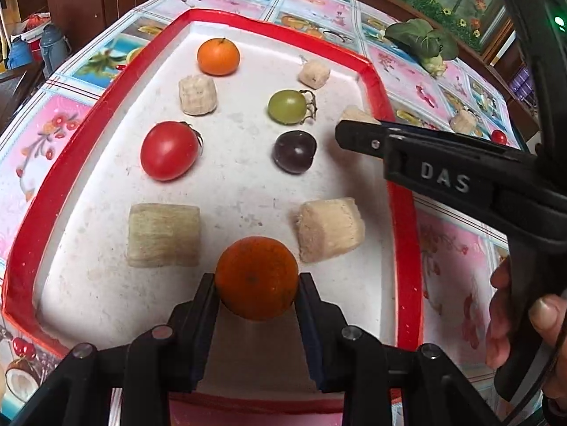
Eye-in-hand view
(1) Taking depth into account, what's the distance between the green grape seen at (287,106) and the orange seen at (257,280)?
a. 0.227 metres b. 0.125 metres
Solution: b.
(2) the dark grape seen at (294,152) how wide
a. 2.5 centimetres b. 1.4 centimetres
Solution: a.
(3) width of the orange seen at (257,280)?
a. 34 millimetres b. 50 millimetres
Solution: a.
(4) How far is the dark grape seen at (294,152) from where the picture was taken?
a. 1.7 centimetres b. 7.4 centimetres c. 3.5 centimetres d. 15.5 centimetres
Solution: d.
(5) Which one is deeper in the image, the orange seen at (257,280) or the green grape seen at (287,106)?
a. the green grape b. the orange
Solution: a.
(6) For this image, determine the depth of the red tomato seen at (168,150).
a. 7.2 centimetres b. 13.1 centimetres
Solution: b.
